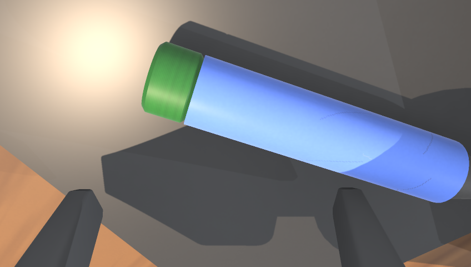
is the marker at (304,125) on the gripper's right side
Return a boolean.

True

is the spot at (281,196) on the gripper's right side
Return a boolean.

True

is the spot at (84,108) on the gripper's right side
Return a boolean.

False

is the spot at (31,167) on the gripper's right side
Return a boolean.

False

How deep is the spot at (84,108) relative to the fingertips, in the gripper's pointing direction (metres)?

0.016 metres.

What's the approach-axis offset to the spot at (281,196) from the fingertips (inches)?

0.3 inches.

